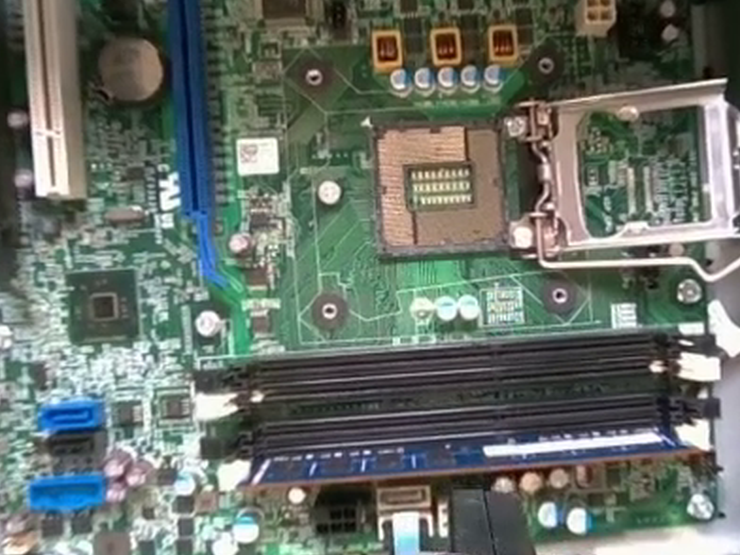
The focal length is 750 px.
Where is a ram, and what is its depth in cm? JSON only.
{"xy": [465, 459], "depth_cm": 22.5}
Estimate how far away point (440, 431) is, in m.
0.239
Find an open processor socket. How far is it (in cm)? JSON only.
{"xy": [437, 187], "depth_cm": 24.1}
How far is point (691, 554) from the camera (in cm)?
25.8
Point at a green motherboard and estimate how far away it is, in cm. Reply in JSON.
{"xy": [316, 257], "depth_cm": 24.1}
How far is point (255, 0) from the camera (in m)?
0.238
